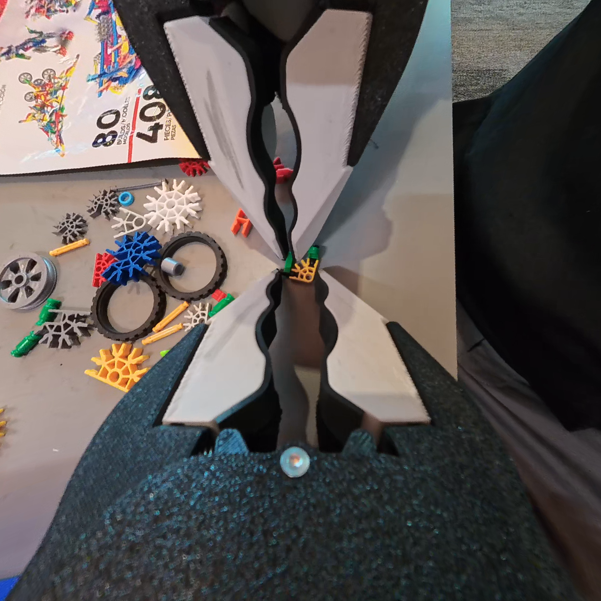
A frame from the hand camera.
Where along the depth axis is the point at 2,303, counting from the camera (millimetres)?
159
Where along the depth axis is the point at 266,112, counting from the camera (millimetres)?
126
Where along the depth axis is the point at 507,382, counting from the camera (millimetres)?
224
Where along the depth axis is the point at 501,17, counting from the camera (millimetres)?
1073
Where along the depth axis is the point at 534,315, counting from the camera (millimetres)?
154
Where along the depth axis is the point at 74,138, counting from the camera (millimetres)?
181
